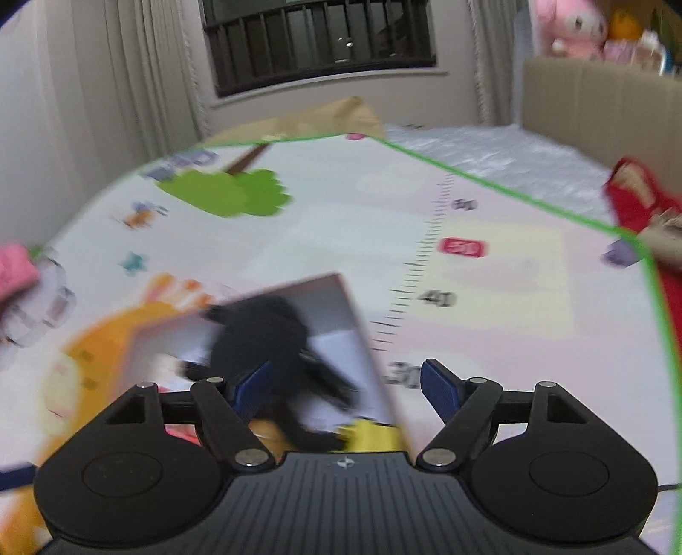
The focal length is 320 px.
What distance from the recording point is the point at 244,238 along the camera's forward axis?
0.453m

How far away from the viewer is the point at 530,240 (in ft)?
1.136

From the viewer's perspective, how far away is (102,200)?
515 mm

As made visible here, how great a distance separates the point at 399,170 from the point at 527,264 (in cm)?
29.0

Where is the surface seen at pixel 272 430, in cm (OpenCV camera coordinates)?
(-4.1, 8.0, 16.3)

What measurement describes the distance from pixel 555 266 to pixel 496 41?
186.5cm

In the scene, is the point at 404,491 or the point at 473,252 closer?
the point at 404,491

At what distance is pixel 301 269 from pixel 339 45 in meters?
1.885

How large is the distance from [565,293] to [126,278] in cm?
58.5

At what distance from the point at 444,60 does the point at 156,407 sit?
2.170m

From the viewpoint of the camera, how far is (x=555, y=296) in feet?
0.898

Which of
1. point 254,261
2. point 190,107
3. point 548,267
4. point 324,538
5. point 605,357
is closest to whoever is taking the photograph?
point 324,538

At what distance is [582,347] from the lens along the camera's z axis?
21.9cm

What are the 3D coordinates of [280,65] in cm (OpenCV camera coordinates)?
(-40.7, -137.9, 158.8)

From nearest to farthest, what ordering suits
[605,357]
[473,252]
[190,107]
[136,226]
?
[605,357] → [473,252] → [136,226] → [190,107]

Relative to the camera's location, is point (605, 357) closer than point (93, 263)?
Yes

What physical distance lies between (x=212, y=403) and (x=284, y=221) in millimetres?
422

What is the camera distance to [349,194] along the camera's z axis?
0.498 meters

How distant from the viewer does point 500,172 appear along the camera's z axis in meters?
0.597

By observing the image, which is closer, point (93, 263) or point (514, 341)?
point (514, 341)

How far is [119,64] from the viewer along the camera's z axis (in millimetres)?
1202

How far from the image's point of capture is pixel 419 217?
429 mm

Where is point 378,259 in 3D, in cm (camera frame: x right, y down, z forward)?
(3.9, -3.4, 37.6)
